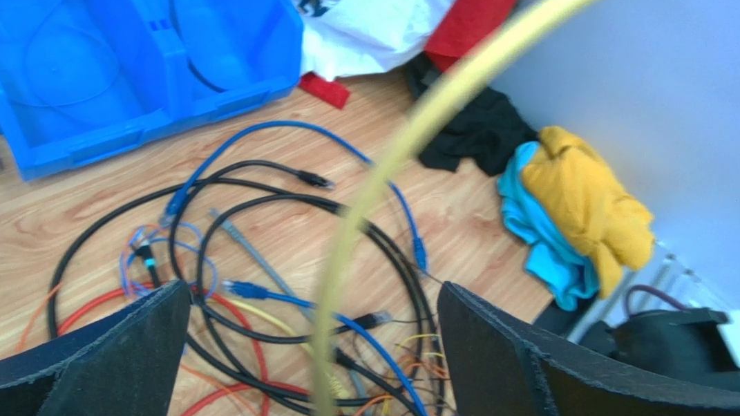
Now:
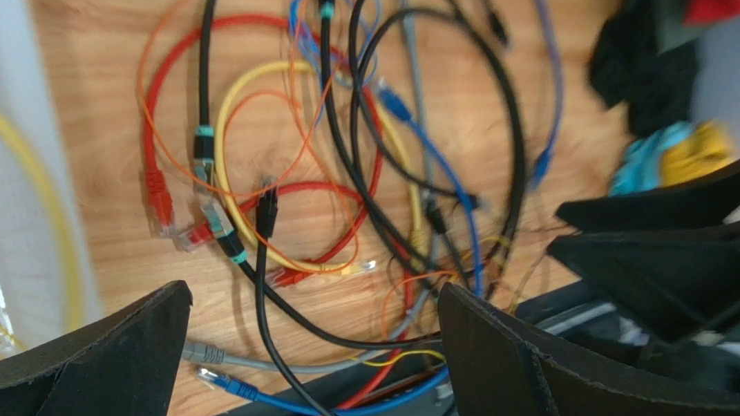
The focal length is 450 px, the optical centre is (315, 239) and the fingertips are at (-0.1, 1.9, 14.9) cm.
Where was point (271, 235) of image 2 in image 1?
out of view
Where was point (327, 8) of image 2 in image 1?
[148, 260]
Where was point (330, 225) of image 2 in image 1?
out of view
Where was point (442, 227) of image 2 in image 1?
[351, 363]
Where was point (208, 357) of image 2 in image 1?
out of view
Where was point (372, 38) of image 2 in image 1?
[199, 255]
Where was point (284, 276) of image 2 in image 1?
out of view
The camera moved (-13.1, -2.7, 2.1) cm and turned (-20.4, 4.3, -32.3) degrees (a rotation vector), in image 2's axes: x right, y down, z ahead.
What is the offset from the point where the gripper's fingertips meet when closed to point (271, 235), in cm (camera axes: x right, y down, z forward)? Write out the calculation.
Same point in image 1: out of view, so can't triangulate
Estimated depth ≈ 30.5 cm
Right of the camera = (x - centre x) × depth / focal length = (271 - 315) × 30.5 / 450 = -3.0 cm
Down from the camera = (y - centre y) × depth / focal length = (235 - 239) × 30.5 / 450 = -0.3 cm
Offset = (right, down, depth) - fingertips = (-3.0, -0.3, 30.5) - (-0.1, 1.9, 14.9) = (-2.9, -2.2, 15.6) cm
Between the fingers? no
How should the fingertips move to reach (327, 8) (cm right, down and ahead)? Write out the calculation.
Same point in image 1: (148, 260)
Lens distortion: small
Corrected for the turn = (148, 260) rotated by (20.4, -4.3, 32.3) degrees = (157, -15)
Parallax in x = 157 - 327 = -170 px
Pixels from centre = 157 - 315 = -158 px
Depth = (focal length × move right - pixels from centre × move ahead) / parallax = (450 × (-13.1) - (-158) × 2.1) / (-170) = (-5895 - (-331.8)) / (-170) = -5563.2 / (-170) = 32.7 cm
Right of the camera = (x - centre x) × depth / focal length = (327 - 315) × 32.7 / 450 = 0.9 cm
Down from the camera = (y - centre y) × depth / focal length = (8 - 239) × 32.7 / 450 = -16.8 cm
Offset = (right, down, depth) - fingertips = (0.9, -16.8, 32.7) - (-0.1, 1.9, 14.9) = (1.0, -18.7, 17.8) cm
Between the fingers? no
